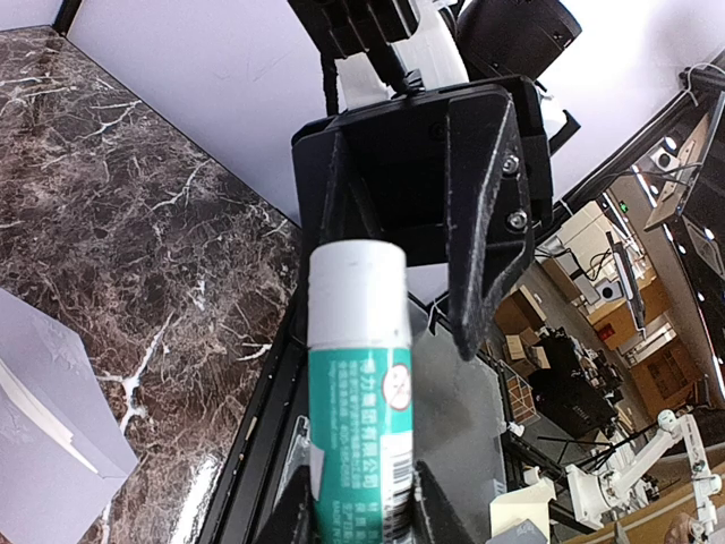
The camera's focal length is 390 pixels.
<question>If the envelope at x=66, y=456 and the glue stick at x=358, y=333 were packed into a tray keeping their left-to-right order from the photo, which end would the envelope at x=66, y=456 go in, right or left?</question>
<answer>Left.</answer>
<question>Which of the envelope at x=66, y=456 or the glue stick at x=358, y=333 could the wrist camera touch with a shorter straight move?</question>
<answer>The glue stick.</answer>
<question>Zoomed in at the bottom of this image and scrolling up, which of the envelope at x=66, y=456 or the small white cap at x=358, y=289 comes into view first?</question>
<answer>The envelope.</answer>
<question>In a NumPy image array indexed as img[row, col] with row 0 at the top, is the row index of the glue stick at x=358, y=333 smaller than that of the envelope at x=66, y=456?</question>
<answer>Yes.</answer>
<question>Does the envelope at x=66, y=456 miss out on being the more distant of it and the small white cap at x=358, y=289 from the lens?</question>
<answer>No.</answer>
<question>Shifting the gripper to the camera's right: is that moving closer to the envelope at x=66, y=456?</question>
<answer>No.</answer>
